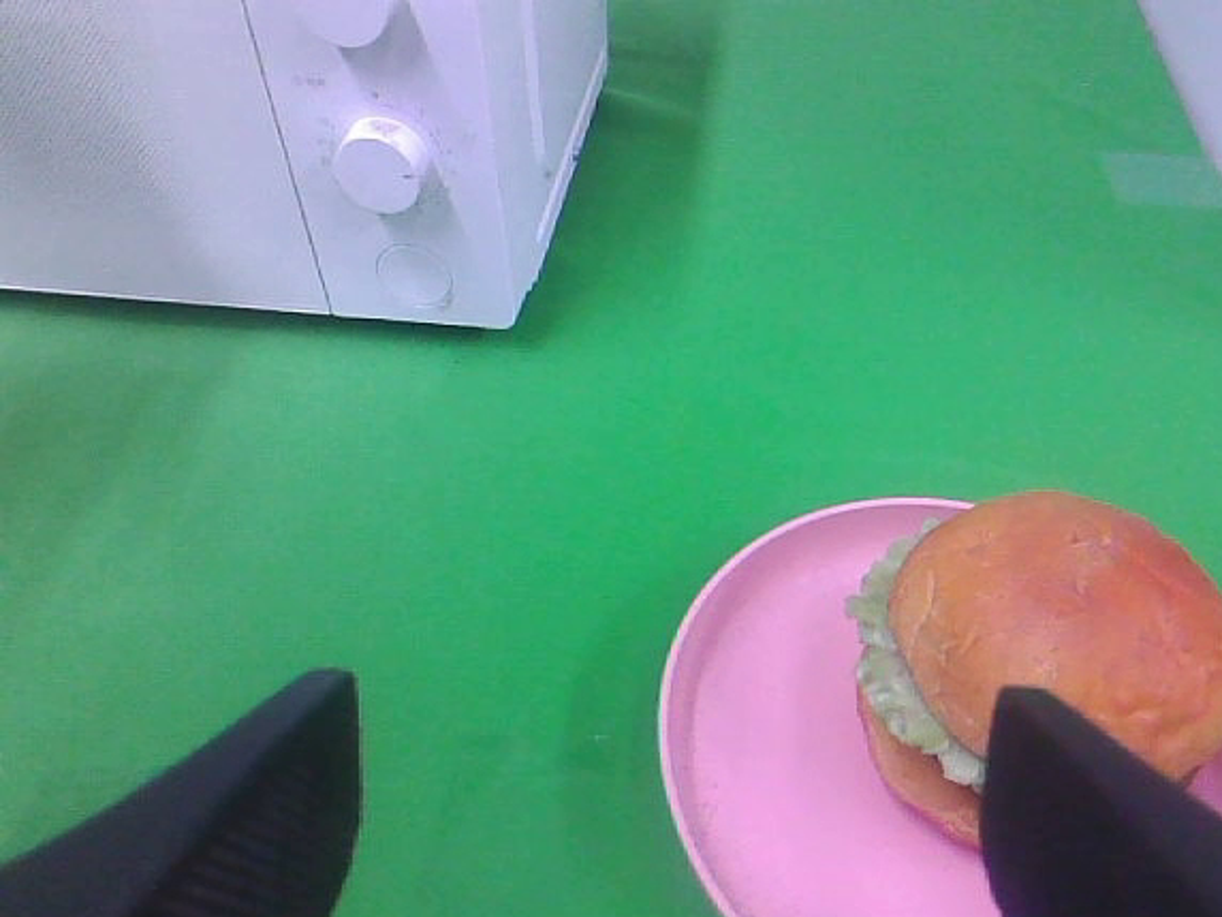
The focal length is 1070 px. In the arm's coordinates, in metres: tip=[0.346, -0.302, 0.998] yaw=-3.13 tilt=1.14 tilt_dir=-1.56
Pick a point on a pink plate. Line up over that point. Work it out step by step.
Pink plate: at (748, 749)
Spot straight below the gripper: below the image
Error right in the image ≈ 0.031 m
Error up in the image ≈ 0.135 m
Image right, in the arm's axes = (cos(yaw), sin(yaw)) = (cos(-3.13), sin(-3.13)) = (-1.000, -0.012)
Image up, in the arm's axes = (-sin(yaw), cos(yaw)) = (0.012, -1.000)
Move = error right * image right + error up * image up = 0.031 * (-1.000, -0.012) + 0.135 * (0.012, -1.000) = (-0.029, -0.135) m
New position = tip + move = (0.346, -0.302) + (-0.029, -0.135) = (0.317, -0.437) m
Distance to move = sqrt((-0.029)^2 + (-0.135)^2) = 0.138 m
Lined up before moving (within 0.02 m)? 0.138 >= 0.02, so no
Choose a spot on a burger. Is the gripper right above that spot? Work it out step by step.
Burger: at (1058, 629)
Spot straight below the gripper: below the image
Error right in the image ≈ 0.114 m
Error up in the image ≈ 0.124 m
Image right, in the arm's axes = (cos(yaw), sin(yaw)) = (cos(-3.13), sin(-3.13)) = (-1.000, -0.012)
Image up, in the arm's axes = (-sin(yaw), cos(yaw)) = (0.012, -1.000)
Move = error right * image right + error up * image up = 0.114 * (-1.000, -0.012) + 0.124 * (0.012, -1.000) = (-0.113, -0.125) m
New position = tip + move = (0.346, -0.302) + (-0.113, -0.125) = (0.233, -0.427) m
Distance to move = sqrt((-0.113)^2 + (-0.125)^2) = 0.169 m
Lined up (within 0.02 m)? 0.169 >= 0.02, so no
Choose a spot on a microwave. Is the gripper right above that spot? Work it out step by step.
Microwave: at (280, 150)
Spot straight below the gripper: below the image
Error right in the image ≈ -0.163 m
Error up in the image ≈ 0.356 m
Image right, in the arm's axes = (cos(yaw), sin(yaw)) = (cos(-3.13), sin(-3.13)) = (-1.000, -0.012)
Image up, in the arm's axes = (-sin(yaw), cos(yaw)) = (0.012, -1.000)
Move = error right * image right + error up * image up = -0.163 * (-1.000, -0.012) + 0.356 * (0.012, -1.000) = (0.167, -0.354) m
New position = tip + move = (0.346, -0.302) + (0.167, -0.354) = (0.513, -0.656) m
Distance to move = sqrt(0.167^2 + (-0.354)^2) = 0.391 m
Lined up (within 0.02 m)? 0.391 >= 0.02, so no
